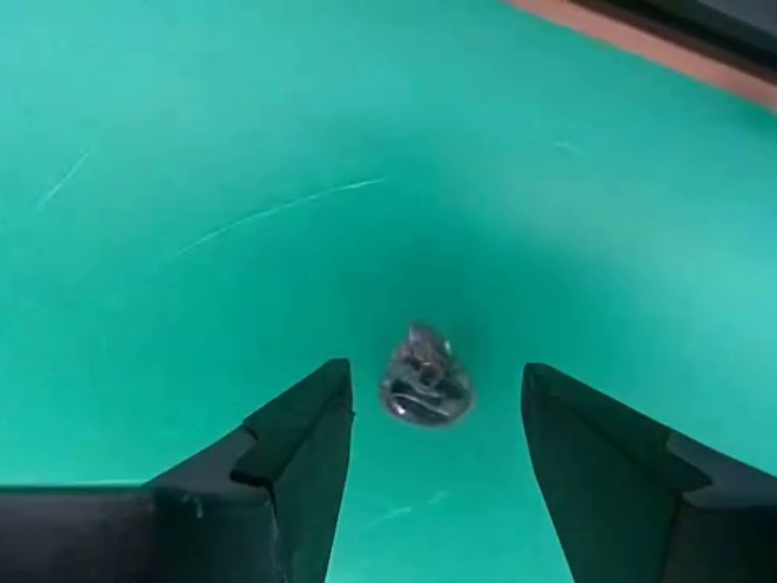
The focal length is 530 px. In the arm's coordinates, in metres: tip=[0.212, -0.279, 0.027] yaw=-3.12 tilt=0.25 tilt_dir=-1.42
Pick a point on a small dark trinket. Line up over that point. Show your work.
Small dark trinket: pixel (426, 384)
Where the gripper would land: (436, 363)
Offset right in the picture ≈ -0.002 m
Offset up in the picture ≈ -0.006 m
Picture right, in the arm's axes = (cos(yaw), sin(yaw)) = (cos(-3.12), sin(-3.12)) = (-1.000, -0.022)
Picture up, in the arm's axes = (-sin(yaw), cos(yaw)) = (0.022, -1.000)
Move = offset right × picture right + offset up × picture up = -0.002 × (-1.000, -0.022) + (-0.006) × (0.022, -1.000) = (0.002, 0.006) m
Target = tip + move = (0.212, -0.279) + (0.002, 0.006) = (0.214, -0.273) m
Length of the move = √(0.002² + 0.006²) = 0.006 m
Already lined up (within 0.02 m)? 0.006 < 0.02, so yes
